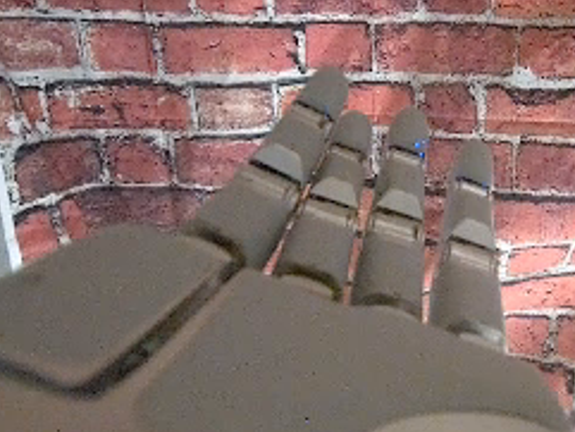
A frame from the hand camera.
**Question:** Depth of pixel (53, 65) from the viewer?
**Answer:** About 77.6 cm.

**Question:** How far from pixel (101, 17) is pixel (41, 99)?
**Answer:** That's roughly 12.8 cm.

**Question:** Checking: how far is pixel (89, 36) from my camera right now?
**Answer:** It's 75.9 cm away.

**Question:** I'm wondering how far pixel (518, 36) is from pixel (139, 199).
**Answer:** 56.1 cm or so.

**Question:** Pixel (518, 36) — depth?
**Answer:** Estimated at 62.1 cm.

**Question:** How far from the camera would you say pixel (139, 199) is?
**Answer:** 82.7 cm, roughly.

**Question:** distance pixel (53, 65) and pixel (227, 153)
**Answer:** About 23.2 cm.

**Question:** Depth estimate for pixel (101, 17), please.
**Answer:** It's about 74.8 cm away.

